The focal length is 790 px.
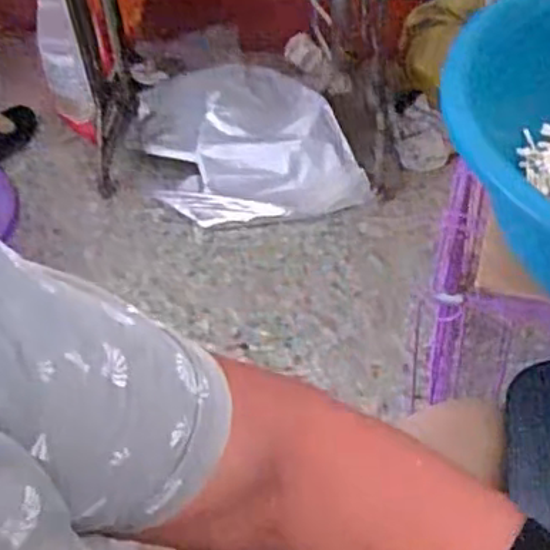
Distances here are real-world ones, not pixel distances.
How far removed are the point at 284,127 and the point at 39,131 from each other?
511mm

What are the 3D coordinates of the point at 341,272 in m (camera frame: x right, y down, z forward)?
(0.115, -0.003, 1.361)

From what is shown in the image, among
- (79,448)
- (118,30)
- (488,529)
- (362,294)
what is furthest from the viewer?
(118,30)

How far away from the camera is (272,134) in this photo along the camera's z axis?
57.78 inches

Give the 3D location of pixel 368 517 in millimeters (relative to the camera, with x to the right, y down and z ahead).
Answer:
(43, 112, 358)

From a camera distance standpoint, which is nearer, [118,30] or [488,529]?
[488,529]

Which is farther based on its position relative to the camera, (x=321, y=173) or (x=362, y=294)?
(x=321, y=173)

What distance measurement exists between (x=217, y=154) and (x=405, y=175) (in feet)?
1.207

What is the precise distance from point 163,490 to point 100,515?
0.024m

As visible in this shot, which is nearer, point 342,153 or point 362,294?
point 362,294

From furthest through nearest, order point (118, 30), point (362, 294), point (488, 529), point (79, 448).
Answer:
point (118, 30)
point (362, 294)
point (488, 529)
point (79, 448)

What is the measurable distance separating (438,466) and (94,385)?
175 millimetres

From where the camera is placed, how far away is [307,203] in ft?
4.691

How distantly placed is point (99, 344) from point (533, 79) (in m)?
0.564

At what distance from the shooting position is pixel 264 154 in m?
1.437

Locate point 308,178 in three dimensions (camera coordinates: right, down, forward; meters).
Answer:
(0.063, -0.173, 1.443)

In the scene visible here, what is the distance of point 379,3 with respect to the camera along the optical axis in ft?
5.271

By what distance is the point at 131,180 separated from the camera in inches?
60.16

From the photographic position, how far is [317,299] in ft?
4.427

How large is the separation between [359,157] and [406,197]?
0.542 feet

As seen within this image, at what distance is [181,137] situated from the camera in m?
1.492

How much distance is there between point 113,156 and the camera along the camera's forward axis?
156.4cm

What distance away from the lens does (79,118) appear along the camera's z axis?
160.5cm
